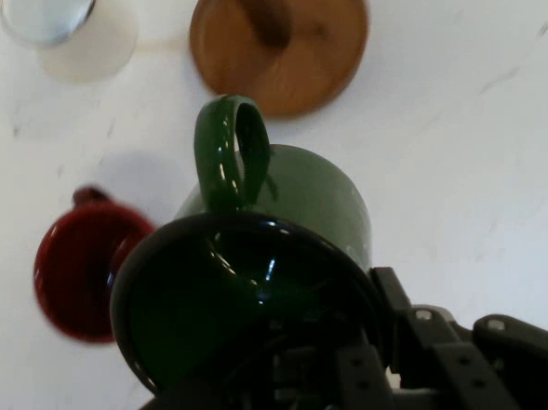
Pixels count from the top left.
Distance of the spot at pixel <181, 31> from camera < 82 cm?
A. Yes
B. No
A

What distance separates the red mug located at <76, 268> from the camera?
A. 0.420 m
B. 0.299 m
A

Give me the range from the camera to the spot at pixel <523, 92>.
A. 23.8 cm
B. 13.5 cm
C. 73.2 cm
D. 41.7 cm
D

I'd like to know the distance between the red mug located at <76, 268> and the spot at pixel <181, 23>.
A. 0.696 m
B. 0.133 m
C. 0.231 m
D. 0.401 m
C

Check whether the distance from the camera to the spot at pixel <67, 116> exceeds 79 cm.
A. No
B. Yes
A

